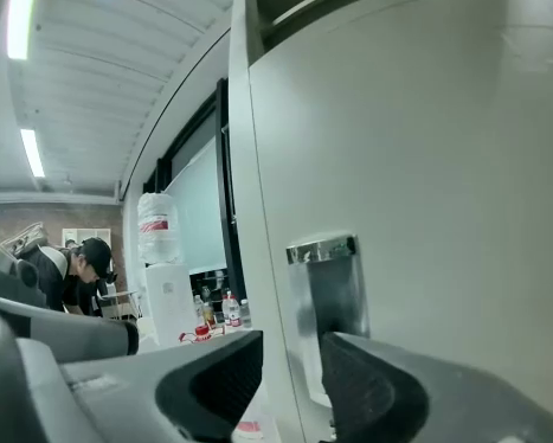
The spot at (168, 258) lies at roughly 1.1 metres from the camera.
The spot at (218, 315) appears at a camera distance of 1.2 metres.
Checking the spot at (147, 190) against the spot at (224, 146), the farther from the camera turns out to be the spot at (147, 190).
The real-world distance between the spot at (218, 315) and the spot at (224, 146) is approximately 1.3 metres.
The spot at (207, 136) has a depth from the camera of 1.9 metres.
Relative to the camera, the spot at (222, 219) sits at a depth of 1.3 metres.
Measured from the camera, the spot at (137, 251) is 2.9 metres away.
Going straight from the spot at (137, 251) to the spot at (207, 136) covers 2.5 metres.
